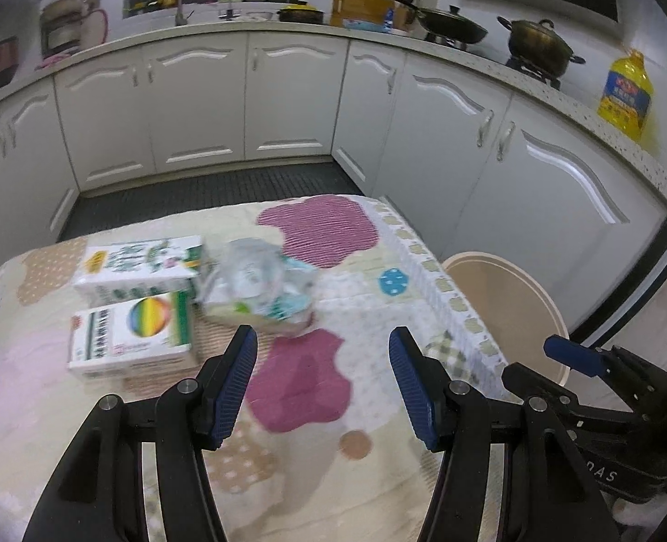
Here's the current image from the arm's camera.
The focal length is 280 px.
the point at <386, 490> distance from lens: 14 centimetres
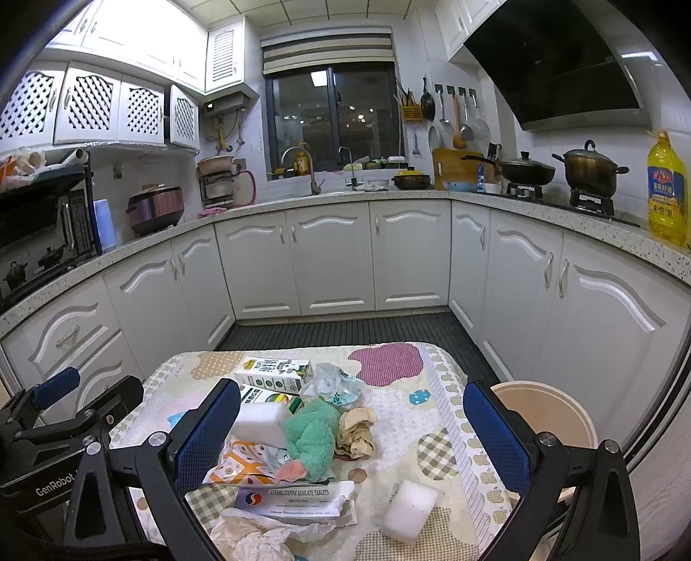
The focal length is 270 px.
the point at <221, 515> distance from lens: 17 centimetres
